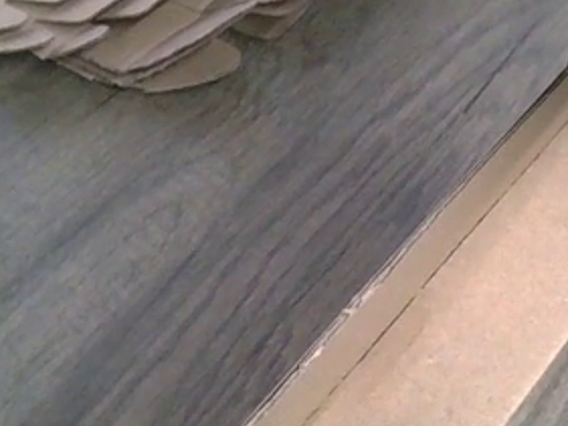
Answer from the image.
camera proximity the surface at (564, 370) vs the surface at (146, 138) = surface at (564, 370)
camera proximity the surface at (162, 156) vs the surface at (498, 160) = surface at (498, 160)
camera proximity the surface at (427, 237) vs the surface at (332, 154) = surface at (427, 237)
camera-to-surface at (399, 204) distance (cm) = 35.0
